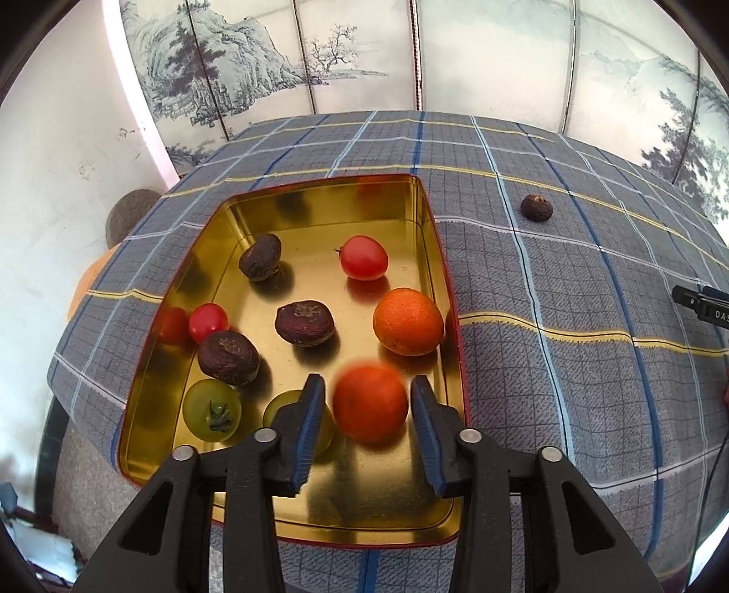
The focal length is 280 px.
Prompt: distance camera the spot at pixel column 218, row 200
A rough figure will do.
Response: Relative to the camera, the spot at pixel column 218, row 200 sits at a depth of 32 centimeters.

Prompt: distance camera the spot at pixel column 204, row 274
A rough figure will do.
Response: Relative to the camera, the spot at pixel column 204, row 274 sits at a depth of 20 centimeters.

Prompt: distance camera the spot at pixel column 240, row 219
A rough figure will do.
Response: Relative to the camera, the spot at pixel column 240, row 219 sits at a depth of 23 centimeters.

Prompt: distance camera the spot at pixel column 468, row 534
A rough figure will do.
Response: Relative to the camera, the spot at pixel column 468, row 534 sits at a depth of 4 centimeters.

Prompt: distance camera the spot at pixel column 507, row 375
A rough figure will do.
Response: Relative to the camera, the spot at pixel column 507, row 375 sits at a depth of 14 centimeters.

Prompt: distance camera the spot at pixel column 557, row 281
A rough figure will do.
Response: Relative to the camera, the spot at pixel column 557, row 281 sits at a depth of 19 centimeters.

